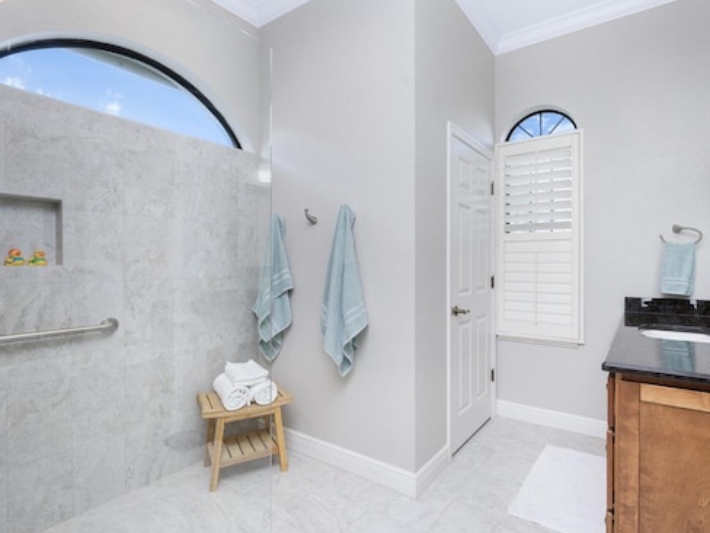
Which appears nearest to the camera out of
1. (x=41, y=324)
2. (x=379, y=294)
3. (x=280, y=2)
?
(x=41, y=324)

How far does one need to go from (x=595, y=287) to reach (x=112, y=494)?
9.72ft

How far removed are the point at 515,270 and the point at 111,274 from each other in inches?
101

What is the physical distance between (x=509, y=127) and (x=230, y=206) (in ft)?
7.25

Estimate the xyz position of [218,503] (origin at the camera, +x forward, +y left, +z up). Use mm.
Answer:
(1821, 612, -1079)

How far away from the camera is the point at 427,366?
83.5 inches

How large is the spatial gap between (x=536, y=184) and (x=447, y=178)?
0.97 m

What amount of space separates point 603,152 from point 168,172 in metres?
2.71

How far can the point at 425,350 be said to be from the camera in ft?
6.91

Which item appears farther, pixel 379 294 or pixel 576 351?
pixel 576 351

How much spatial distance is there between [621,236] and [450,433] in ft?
5.68

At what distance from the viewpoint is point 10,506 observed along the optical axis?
1.56m

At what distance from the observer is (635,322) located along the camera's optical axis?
2.25 meters

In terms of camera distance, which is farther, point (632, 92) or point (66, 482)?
point (632, 92)

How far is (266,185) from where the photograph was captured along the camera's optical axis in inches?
83.9

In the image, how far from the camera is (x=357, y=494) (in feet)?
6.71

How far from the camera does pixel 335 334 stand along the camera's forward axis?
86.8 inches

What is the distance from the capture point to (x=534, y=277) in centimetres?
284

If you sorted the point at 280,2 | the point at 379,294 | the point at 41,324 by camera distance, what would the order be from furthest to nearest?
the point at 280,2 > the point at 379,294 > the point at 41,324

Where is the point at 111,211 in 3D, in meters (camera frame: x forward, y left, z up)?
(1.75, 1.04, 0.24)

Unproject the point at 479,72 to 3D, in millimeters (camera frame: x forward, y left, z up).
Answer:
(2747, -907, 1401)

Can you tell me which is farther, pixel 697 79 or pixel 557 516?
pixel 697 79

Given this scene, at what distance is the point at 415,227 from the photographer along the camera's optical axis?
2.01m
